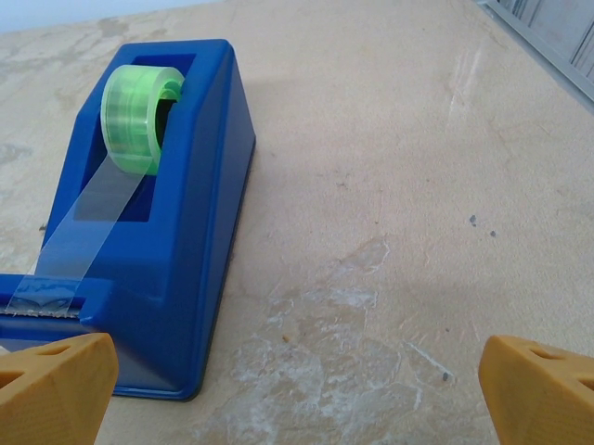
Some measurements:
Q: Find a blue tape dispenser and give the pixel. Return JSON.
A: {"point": [177, 232]}
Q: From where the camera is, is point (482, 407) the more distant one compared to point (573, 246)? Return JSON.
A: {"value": false}
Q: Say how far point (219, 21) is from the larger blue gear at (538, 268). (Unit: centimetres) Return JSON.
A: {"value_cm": null}
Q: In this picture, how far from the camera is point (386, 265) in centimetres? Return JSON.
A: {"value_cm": 17.1}
